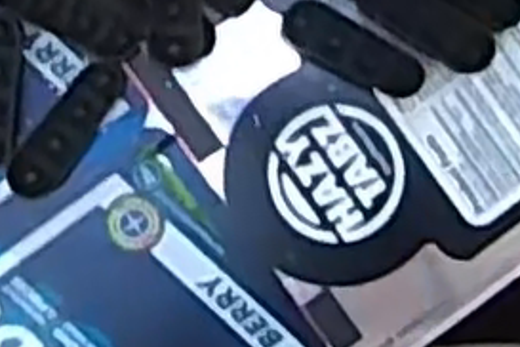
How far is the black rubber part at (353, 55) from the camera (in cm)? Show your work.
Edge pixels: (283, 13), (421, 88)
Physical span: about 4.9 cm
Span in pixels = sqrt((421 - 283)^2 + (88 - 13)^2) = 157 px
Focal length: about 1200 px
Distance = focal length * physical span / span in pixels = 1200 * 4.9 / 157 = 37.5 cm
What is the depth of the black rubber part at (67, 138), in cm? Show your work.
Edge pixels: (122, 66), (16, 194)
Physical span: about 5.2 cm
Span in pixels = sqrt((122 - 16)^2 + (194 - 66)^2) = 166 px
Distance = focal length * physical span / span in pixels = 1200 * 5.2 / 166 = 37.6 cm
